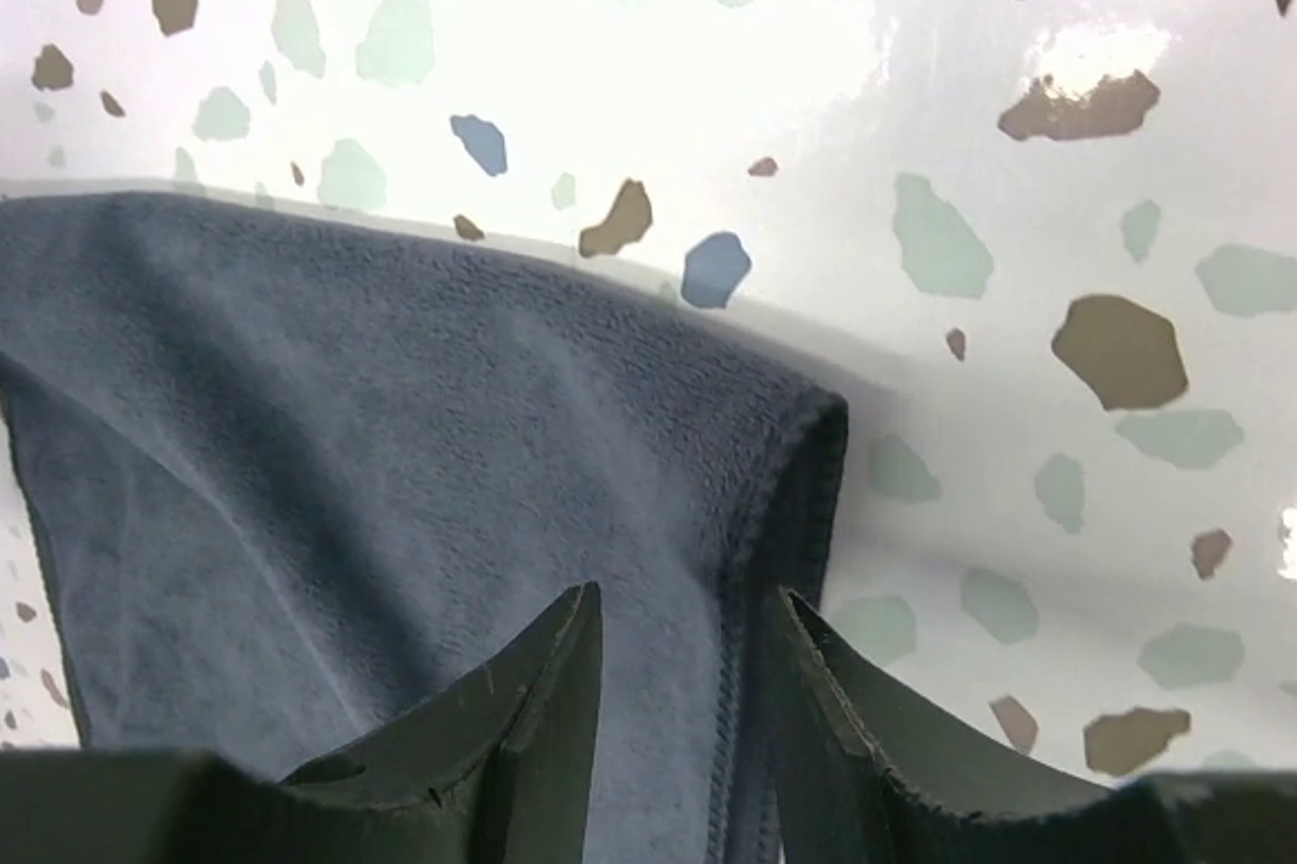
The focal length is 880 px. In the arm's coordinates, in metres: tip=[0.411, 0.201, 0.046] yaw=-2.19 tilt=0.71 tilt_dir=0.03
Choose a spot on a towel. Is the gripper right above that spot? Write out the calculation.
Towel: at (320, 449)
Going straight down, the gripper lands at: (719, 574)
Error right in the image: about -0.116 m
Error up in the image: about 0.007 m
Image right, in the arm's axes = (cos(yaw), sin(yaw)) = (cos(-2.19), sin(-2.19)) = (-0.580, -0.814)
Image up, in the arm's axes = (-sin(yaw), cos(yaw)) = (0.814, -0.580)
Move = error right * image right + error up * image up = -0.116 * (-0.580, -0.814) + 0.007 * (0.814, -0.580) = (0.073, 0.090) m
New position = tip + move = (0.411, 0.201) + (0.073, 0.090) = (0.484, 0.291) m
Distance to move = sqrt(0.073^2 + 0.090^2) = 0.116 m
Lined up (within 0.02 m)? 0.116 >= 0.02, so no
